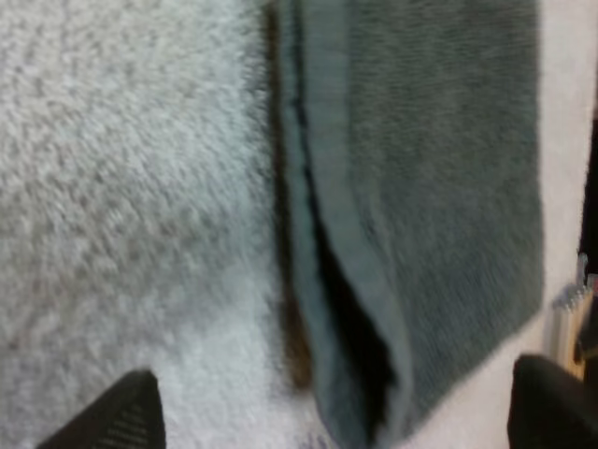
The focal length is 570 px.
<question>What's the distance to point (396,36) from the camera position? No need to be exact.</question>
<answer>Roughly 21 cm from the viewpoint.</answer>
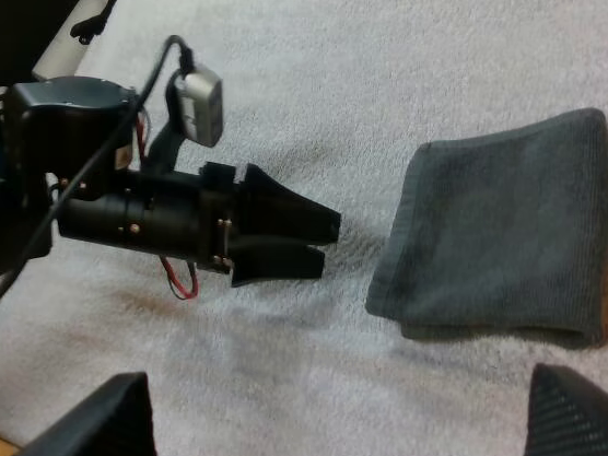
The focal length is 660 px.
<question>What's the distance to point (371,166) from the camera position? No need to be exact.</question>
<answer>Roughly 55 cm from the viewpoint.</answer>
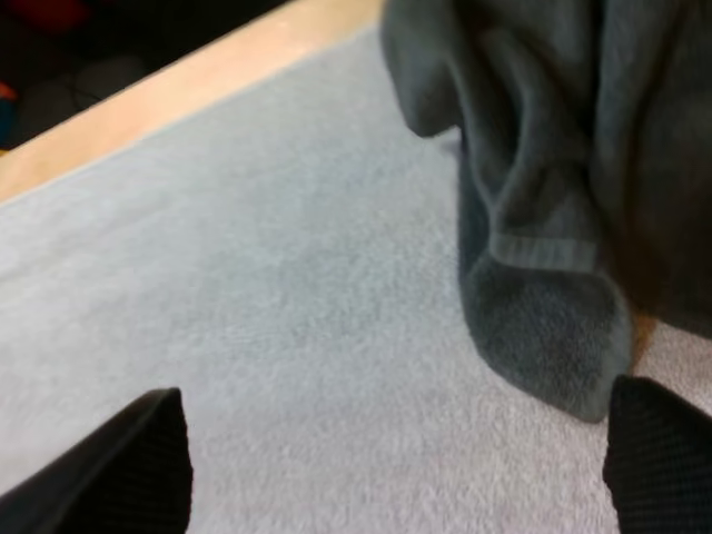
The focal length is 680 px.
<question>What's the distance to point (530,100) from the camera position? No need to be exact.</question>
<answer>Roughly 31 cm from the viewpoint.</answer>
